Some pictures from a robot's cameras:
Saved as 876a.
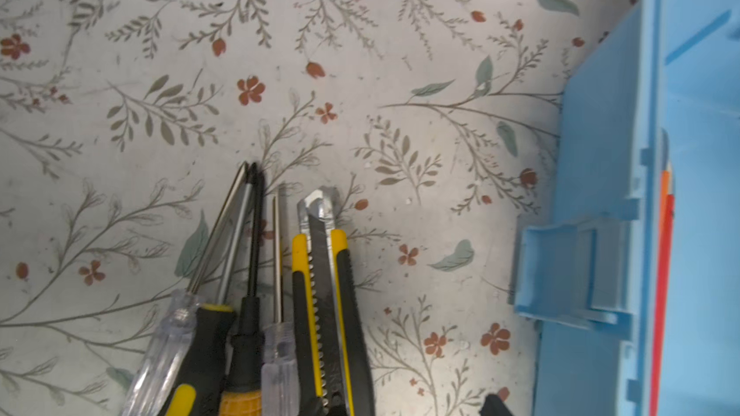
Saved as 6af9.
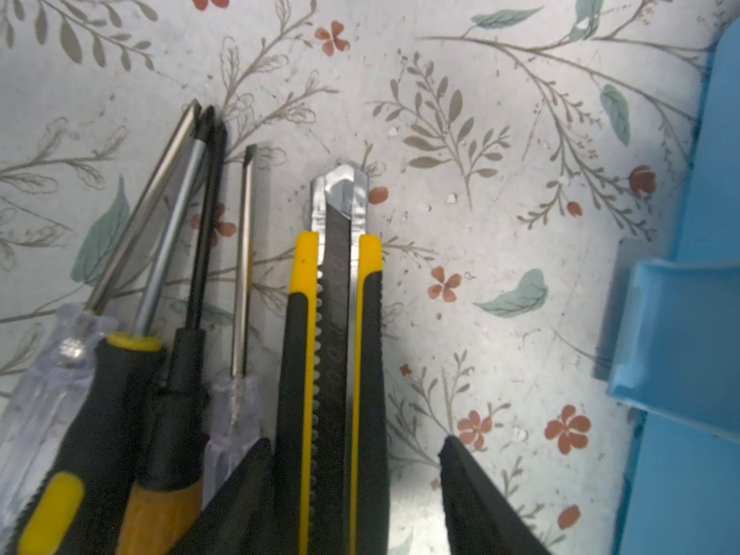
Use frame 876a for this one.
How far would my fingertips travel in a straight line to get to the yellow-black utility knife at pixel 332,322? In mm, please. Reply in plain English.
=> 70 millimeters away.
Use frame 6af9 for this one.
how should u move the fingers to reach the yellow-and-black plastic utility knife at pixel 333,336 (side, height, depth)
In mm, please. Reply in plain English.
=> You'd move 6 millimeters left, 28 millimeters up and 19 millimeters forward.
